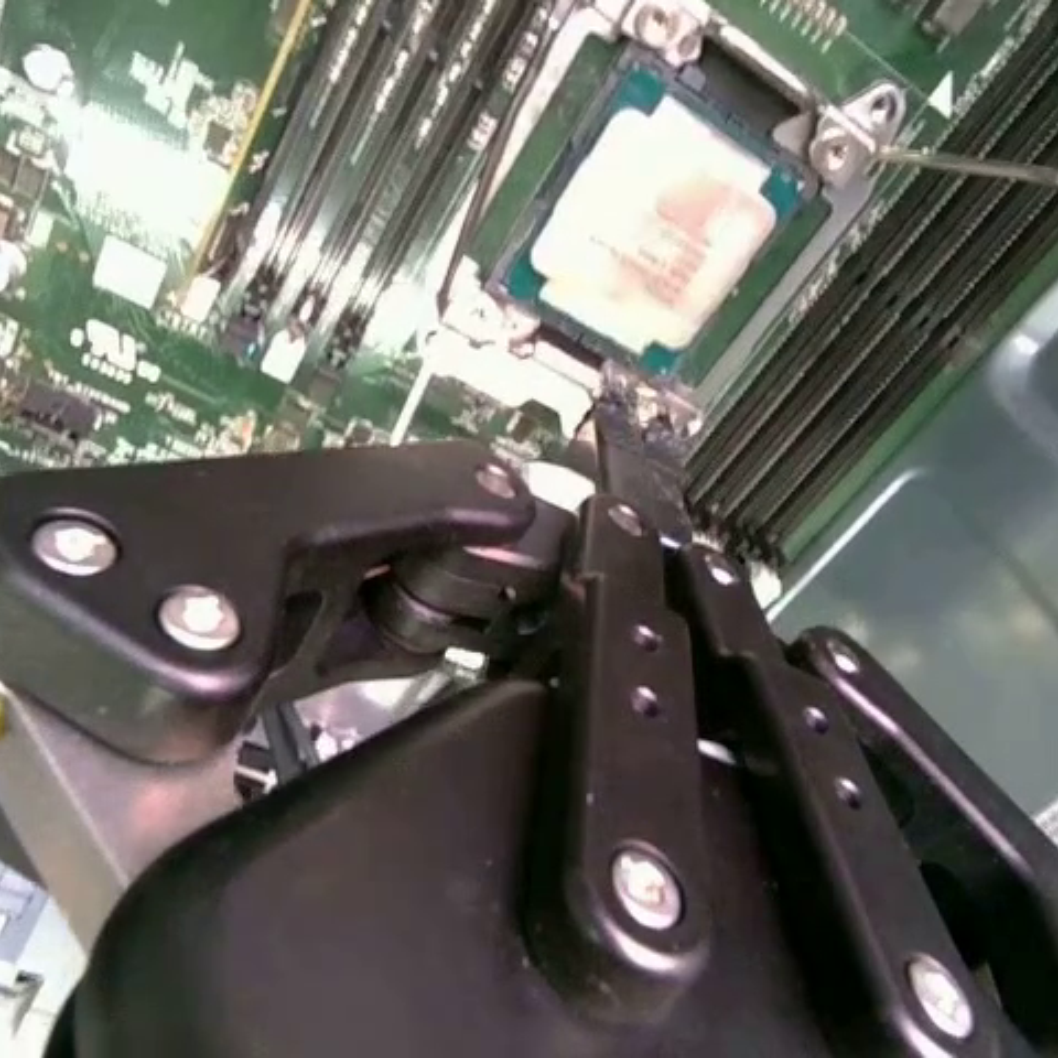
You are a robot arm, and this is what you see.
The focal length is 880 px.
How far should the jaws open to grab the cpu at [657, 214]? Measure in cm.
4.3
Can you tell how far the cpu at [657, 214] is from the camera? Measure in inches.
7.3
